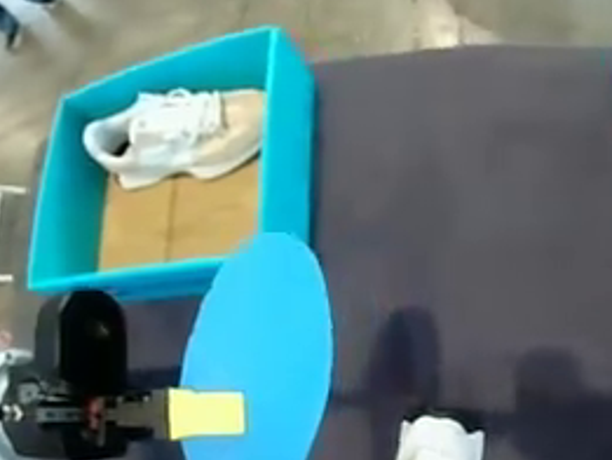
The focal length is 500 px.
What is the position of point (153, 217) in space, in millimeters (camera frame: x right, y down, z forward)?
(-229, -26, 724)

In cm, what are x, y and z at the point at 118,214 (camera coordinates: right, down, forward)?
(-29.9, -3.5, 75.4)

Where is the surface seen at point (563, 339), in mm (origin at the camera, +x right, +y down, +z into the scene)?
(286, 112, 485)

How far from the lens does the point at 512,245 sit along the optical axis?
537 millimetres

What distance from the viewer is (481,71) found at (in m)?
0.617

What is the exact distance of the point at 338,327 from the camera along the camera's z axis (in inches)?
22.86

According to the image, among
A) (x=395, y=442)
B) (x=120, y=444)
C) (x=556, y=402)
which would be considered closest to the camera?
(x=120, y=444)

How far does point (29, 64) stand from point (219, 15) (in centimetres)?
134.4

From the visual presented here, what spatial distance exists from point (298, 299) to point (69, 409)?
151 mm

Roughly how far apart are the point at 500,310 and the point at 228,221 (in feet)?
1.215

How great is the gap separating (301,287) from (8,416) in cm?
21.9

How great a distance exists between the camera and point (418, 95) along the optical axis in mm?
636

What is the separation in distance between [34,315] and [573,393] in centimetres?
85.2

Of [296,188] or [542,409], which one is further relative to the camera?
[296,188]

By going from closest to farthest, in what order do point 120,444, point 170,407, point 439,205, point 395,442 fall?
1. point 170,407
2. point 120,444
3. point 395,442
4. point 439,205

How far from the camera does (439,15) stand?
1.611 meters

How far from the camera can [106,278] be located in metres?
0.561

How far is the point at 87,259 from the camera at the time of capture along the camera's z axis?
72.6 centimetres

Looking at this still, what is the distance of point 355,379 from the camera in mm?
555

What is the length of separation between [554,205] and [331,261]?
0.918 ft

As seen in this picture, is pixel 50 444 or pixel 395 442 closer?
pixel 50 444

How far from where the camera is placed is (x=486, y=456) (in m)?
0.476

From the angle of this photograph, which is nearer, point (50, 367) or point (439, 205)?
point (50, 367)
